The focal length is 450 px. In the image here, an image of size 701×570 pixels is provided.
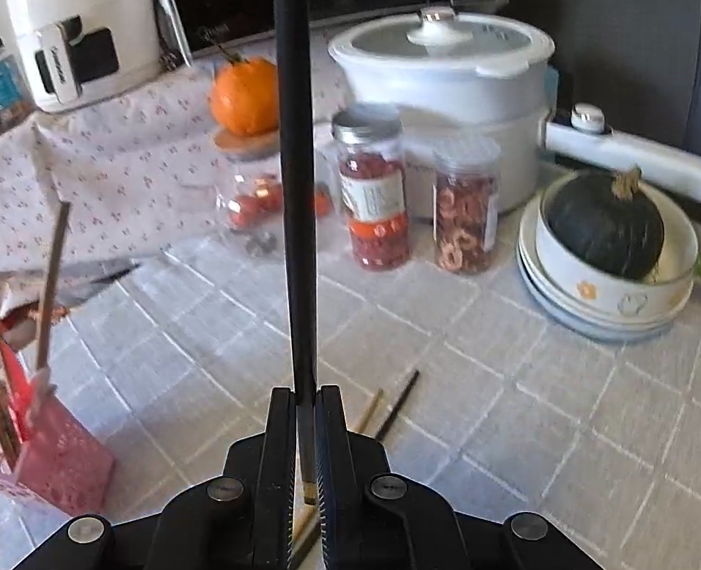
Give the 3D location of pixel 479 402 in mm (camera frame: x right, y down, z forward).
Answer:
(97, 87, 321)

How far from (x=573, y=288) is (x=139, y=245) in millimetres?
613

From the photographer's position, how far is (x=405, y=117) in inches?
15.06

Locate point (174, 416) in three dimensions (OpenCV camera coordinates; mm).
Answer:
(-143, 108, 339)

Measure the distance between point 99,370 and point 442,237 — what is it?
0.348 meters

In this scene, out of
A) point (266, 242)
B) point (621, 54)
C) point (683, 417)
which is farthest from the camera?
point (621, 54)

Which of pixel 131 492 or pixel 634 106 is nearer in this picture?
pixel 131 492

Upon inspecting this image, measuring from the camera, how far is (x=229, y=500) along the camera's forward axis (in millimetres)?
72

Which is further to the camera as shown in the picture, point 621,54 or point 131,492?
point 621,54

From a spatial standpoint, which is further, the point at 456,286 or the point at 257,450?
the point at 456,286

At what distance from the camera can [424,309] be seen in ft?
1.290

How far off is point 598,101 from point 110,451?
2.745ft

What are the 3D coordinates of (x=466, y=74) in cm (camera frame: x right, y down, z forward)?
(10.0, -17.5, 34.1)

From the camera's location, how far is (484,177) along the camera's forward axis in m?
0.355

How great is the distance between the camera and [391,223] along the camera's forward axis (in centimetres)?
39.8

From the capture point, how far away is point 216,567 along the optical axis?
0.063 meters

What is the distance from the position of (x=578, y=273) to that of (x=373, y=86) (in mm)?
239

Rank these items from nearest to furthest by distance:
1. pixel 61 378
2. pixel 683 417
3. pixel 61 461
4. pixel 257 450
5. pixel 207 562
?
pixel 207 562 < pixel 257 450 < pixel 61 461 < pixel 683 417 < pixel 61 378

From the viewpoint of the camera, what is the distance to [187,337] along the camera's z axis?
1.319ft

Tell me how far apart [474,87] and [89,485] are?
0.444 metres

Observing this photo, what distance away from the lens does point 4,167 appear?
54.6 centimetres

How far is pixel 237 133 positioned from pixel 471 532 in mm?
395

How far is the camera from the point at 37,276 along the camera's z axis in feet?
2.168
